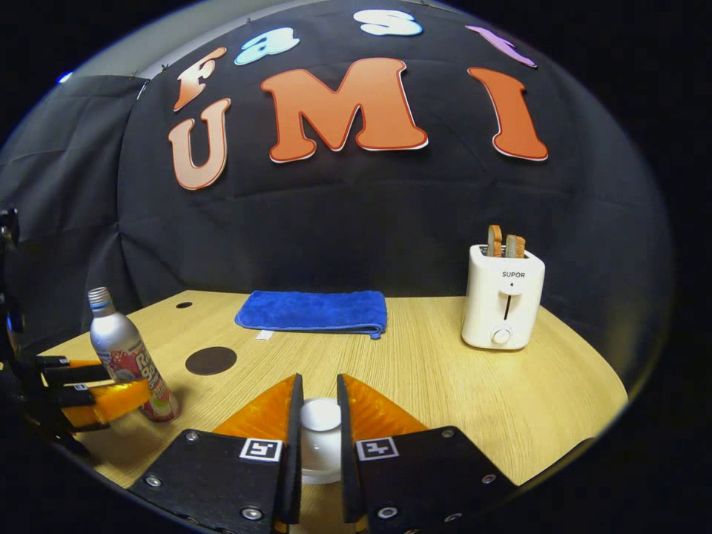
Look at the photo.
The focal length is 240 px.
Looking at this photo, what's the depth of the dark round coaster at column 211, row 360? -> Maybe 30.1 centimetres.
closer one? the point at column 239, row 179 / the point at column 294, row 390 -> Should be the point at column 294, row 390.
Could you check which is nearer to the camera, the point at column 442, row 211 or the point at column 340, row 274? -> The point at column 442, row 211, it seems.
